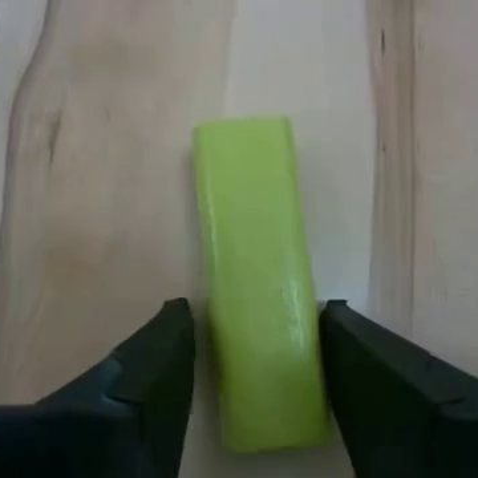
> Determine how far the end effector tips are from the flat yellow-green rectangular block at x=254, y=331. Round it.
Estimated at 1in.
